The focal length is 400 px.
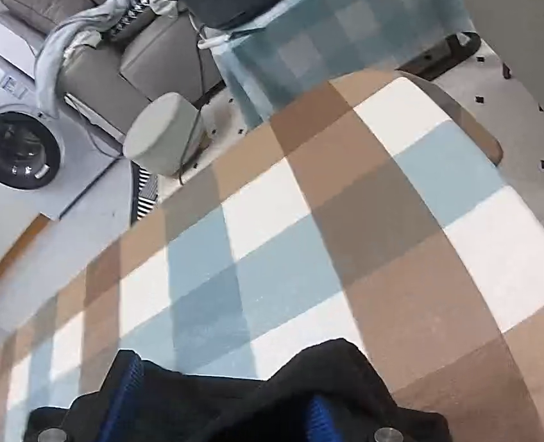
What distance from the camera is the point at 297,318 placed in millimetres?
237

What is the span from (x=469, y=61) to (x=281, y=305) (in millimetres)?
925

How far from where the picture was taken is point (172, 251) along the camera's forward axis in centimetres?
35.2

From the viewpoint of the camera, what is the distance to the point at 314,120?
0.33m

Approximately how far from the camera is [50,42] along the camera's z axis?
139.8 cm

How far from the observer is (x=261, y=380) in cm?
22.5

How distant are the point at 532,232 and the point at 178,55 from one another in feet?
5.32

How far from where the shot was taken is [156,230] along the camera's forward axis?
0.39 meters

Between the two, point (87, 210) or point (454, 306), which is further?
point (87, 210)

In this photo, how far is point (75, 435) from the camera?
70mm

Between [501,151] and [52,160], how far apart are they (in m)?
2.06

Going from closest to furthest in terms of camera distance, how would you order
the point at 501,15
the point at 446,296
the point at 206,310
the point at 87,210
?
the point at 446,296 → the point at 206,310 → the point at 501,15 → the point at 87,210

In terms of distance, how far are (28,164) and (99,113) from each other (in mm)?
672

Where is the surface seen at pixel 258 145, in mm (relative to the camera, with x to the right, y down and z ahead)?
(-11, -69, 360)

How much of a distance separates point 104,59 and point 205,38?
2.635 feet

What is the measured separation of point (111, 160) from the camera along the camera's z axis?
6.895 feet

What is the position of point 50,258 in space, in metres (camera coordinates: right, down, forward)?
(-1.280, 0.195, 2.016)

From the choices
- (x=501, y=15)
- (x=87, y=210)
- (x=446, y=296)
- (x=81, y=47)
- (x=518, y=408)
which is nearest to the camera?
(x=518, y=408)

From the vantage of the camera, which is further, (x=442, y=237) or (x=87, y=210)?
(x=87, y=210)

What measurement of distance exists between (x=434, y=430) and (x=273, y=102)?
2.782 feet

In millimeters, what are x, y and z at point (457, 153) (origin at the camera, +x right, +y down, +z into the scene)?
(119, -45, 229)

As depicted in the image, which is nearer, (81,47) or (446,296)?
(446,296)

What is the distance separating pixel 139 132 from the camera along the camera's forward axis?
1.43 meters
